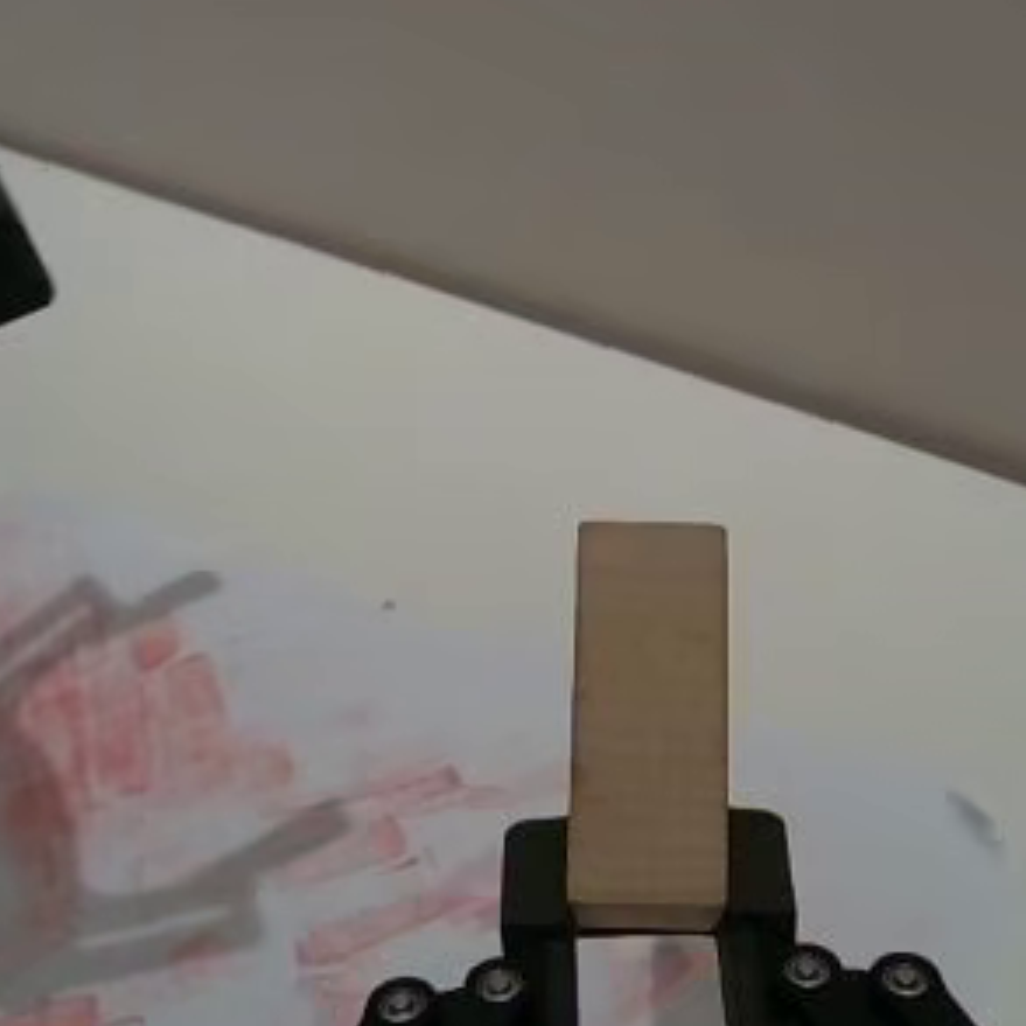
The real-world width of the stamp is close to 2 centimeters.
